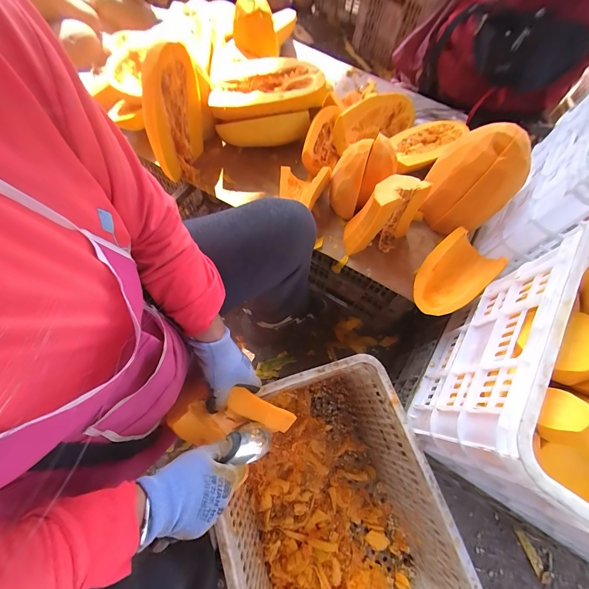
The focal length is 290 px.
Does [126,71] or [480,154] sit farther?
[126,71]

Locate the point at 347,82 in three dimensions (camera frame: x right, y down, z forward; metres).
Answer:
(0.149, -0.595, 0.824)

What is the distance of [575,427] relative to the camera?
305 millimetres

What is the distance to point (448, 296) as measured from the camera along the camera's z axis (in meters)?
0.585

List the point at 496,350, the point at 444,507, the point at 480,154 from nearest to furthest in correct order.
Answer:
the point at 496,350 → the point at 444,507 → the point at 480,154

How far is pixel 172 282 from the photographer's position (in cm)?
38.2

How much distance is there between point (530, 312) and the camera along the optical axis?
1.337ft

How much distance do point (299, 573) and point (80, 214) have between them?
81.5 centimetres

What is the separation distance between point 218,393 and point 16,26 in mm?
399

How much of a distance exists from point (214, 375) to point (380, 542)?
61.9cm

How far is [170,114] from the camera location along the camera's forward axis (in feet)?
1.911

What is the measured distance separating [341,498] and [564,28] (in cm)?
122.8

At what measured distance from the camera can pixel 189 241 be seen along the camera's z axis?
402 millimetres

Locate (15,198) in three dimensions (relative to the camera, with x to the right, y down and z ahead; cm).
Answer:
(-18.2, -6.3, 19.1)

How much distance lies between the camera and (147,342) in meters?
0.359

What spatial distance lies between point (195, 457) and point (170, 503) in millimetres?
56

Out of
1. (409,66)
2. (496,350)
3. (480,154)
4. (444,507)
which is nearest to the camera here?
(496,350)

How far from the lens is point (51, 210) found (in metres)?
0.213

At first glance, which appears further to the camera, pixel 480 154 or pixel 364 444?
pixel 364 444

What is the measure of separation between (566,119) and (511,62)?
0.851 feet

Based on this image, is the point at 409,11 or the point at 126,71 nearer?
the point at 126,71

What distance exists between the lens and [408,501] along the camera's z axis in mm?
599

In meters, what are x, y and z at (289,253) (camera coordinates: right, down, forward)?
(-0.008, -0.065, 0.460)
